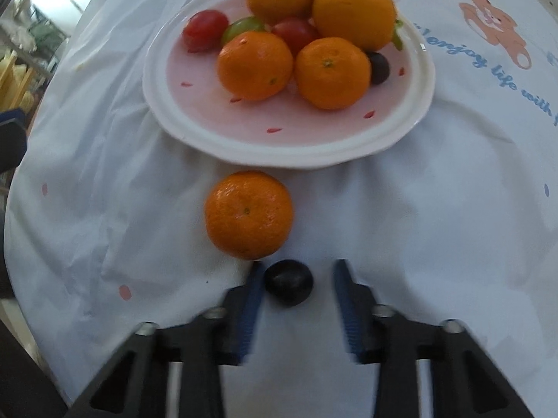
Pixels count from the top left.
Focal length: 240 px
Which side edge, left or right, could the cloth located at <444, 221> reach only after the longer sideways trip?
left
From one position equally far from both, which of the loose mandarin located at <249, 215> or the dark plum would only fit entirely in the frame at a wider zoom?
the loose mandarin
